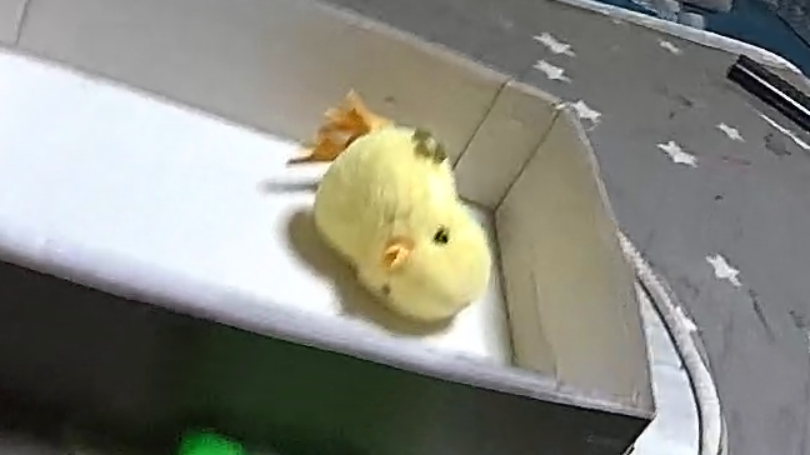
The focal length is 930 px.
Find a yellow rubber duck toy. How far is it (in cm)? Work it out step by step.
Location: (391, 214)
Opposite edges: (342, 257), (449, 165)
Size in pixels = sqrt((449 - 342)**2 + (257 - 165)**2) = 141 px
Real size ~ 5.4 cm
Depth = focal length * real size / size in pixels = 930 * 5.4 / 141 = 35.6 cm
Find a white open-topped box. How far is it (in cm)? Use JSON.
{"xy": [16, 169], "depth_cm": 33.6}
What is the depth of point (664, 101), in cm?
65.6
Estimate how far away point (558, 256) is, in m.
0.374
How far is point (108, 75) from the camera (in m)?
0.394
